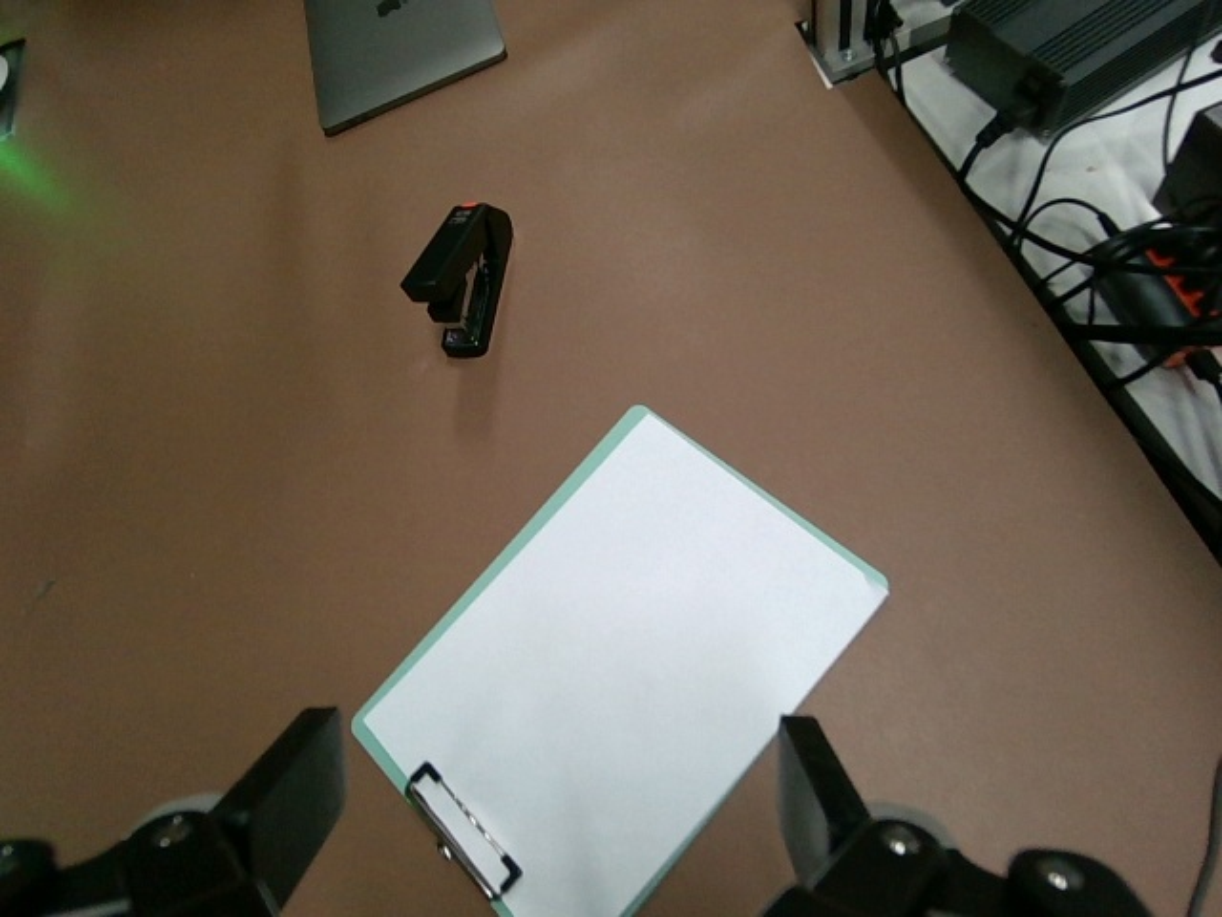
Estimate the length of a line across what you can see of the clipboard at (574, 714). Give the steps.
True size ≈ 30.0 cm
Edges: (462, 855), (756, 488)
Size in pixels = √((756 − 462)² + (855 − 488)²) = 470 px
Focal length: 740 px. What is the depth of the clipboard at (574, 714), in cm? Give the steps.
Depth = focal length × true size ÷ size in pixels = 740 × 30.0 ÷ 470 = 47.2 cm
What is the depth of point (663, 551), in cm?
50.6
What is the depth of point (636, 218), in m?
0.631
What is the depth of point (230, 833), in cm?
11.0
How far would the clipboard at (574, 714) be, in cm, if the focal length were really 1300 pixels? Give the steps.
Depth = focal length × true size ÷ size in pixels = 1300 × 30.0 ÷ 470 = 83.0 cm
